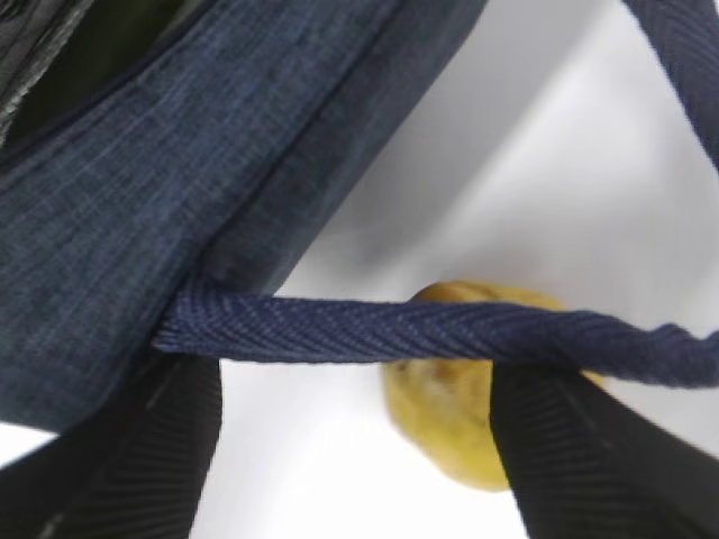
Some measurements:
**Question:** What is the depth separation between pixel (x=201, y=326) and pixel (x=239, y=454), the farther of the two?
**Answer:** 13.3 centimetres

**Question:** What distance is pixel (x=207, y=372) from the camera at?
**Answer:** 10.5 centimetres

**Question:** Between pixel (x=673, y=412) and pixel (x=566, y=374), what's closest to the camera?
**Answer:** pixel (x=566, y=374)

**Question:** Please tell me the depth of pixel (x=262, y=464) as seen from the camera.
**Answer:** 24.0 centimetres

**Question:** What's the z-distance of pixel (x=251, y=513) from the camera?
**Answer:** 23.8 centimetres

